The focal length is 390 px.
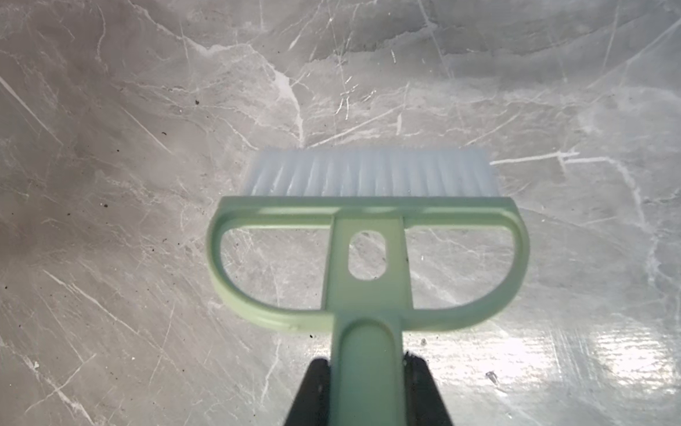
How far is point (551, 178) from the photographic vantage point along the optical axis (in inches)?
7.59

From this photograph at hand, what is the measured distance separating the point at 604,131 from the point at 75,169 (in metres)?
0.395

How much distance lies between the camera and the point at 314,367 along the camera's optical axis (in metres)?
0.091

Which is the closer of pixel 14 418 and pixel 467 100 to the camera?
pixel 467 100

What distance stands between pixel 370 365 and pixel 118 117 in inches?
12.27

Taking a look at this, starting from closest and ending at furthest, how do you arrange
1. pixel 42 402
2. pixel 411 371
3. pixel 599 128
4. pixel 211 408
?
pixel 411 371, pixel 599 128, pixel 211 408, pixel 42 402

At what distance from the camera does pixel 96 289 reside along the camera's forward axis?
363mm

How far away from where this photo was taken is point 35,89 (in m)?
0.359

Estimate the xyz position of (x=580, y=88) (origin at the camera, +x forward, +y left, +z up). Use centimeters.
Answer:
(17.9, -11.9, 5.8)

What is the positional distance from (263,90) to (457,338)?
7.39 inches

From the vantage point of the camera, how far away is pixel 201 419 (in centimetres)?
33.2

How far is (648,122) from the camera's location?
0.558 ft

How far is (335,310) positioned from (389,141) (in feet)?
0.472

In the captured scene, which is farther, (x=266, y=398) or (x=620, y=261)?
(x=266, y=398)

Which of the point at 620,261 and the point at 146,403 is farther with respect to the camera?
the point at 146,403

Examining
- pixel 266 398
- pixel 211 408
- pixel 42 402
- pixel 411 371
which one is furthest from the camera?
pixel 42 402

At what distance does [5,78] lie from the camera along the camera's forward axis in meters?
0.375

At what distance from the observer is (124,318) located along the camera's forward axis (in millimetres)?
353

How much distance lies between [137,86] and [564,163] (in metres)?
0.303

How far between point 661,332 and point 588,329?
3.1 cm

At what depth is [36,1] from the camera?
13.44 inches

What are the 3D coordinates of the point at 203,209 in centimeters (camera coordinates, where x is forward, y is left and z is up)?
(29.7, 9.9, 0.5)

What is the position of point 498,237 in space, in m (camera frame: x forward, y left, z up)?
(0.210, -0.086, -0.011)
